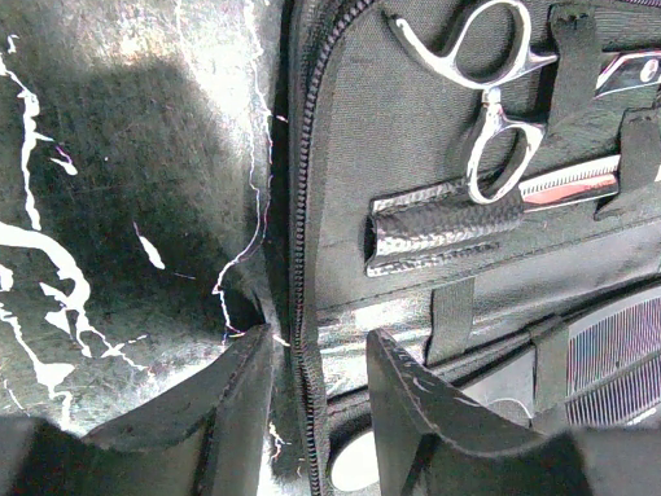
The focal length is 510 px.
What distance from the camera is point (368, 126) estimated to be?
5.14 inches

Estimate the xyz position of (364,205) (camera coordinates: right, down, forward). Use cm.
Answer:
(0.9, -1.2, 14.1)

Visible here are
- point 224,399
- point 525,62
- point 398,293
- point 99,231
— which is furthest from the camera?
point 398,293

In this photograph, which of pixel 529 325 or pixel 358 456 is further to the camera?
pixel 529 325

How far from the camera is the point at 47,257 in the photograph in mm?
112

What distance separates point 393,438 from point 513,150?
9.9cm

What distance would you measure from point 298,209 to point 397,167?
3.4 centimetres

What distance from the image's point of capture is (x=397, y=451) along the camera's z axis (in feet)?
0.310

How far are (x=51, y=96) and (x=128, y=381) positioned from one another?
75mm

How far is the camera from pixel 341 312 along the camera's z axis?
0.502ft

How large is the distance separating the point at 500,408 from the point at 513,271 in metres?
0.055

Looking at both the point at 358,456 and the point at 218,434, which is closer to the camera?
the point at 218,434

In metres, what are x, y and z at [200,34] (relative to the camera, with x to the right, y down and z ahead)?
(-0.028, -0.045, 0.109)

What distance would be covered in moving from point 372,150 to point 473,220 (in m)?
0.043

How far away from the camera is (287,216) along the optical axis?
138mm

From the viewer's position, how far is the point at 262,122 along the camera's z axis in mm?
123

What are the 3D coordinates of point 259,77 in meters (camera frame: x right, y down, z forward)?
(-0.016, -0.040, 0.119)

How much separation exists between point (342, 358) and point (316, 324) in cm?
1.9

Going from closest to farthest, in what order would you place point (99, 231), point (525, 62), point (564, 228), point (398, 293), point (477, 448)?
point (477, 448) < point (99, 231) < point (525, 62) < point (398, 293) < point (564, 228)

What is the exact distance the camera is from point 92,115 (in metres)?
0.105

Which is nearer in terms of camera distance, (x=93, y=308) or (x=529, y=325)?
(x=93, y=308)

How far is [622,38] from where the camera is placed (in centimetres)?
16.1

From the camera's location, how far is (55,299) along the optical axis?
11.6cm
